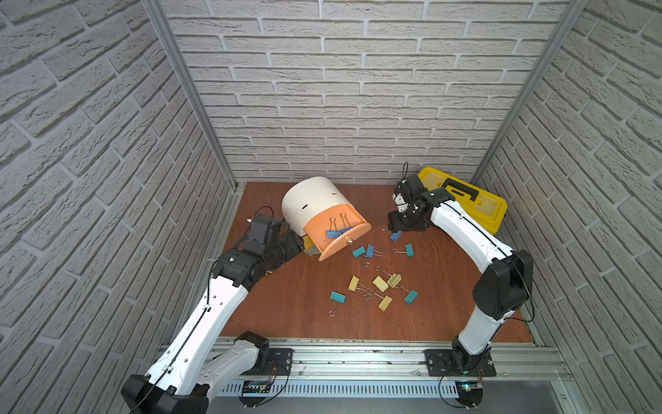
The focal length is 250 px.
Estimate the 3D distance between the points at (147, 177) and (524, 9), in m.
1.190
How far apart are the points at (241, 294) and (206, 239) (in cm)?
67.4
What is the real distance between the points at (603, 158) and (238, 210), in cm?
124.4
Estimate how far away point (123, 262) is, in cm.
63.2
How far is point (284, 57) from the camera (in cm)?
82.1
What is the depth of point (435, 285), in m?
0.916
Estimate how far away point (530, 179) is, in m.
0.891
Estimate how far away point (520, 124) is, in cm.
94.1
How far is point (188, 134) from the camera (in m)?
0.908
